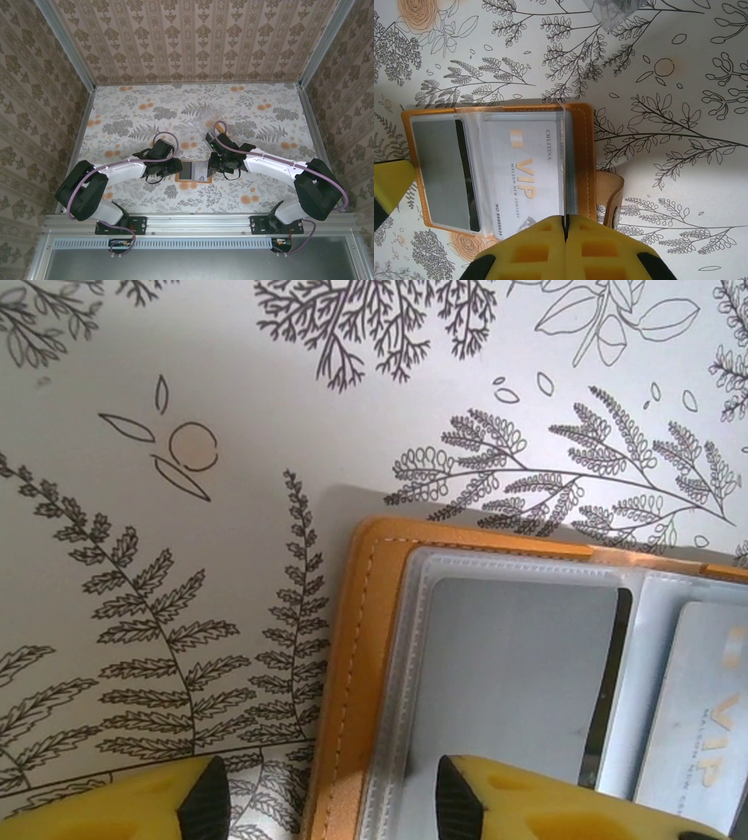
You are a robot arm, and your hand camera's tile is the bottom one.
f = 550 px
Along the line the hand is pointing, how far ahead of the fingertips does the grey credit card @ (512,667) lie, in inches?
0.7 in more.

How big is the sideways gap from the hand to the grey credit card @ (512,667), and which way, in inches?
Approximately 1.4 in right.

